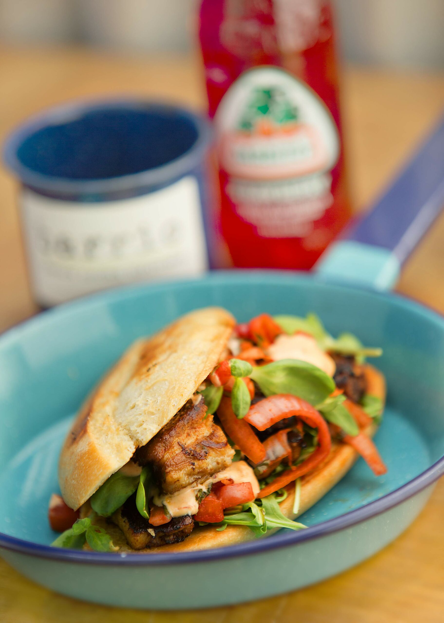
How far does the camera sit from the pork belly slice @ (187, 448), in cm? About 41.6 centimeters.
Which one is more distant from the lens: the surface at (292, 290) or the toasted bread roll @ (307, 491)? The more distant is the surface at (292, 290).
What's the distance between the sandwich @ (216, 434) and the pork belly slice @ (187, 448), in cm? Roughly 1.5 centimeters.
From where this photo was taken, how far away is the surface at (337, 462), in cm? The camera is 44.4 centimeters from the surface at (337, 462).
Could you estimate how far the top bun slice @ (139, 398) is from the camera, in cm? Estimated at 42.1 centimeters.
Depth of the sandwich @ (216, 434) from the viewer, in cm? It's about 42.6 centimeters away.
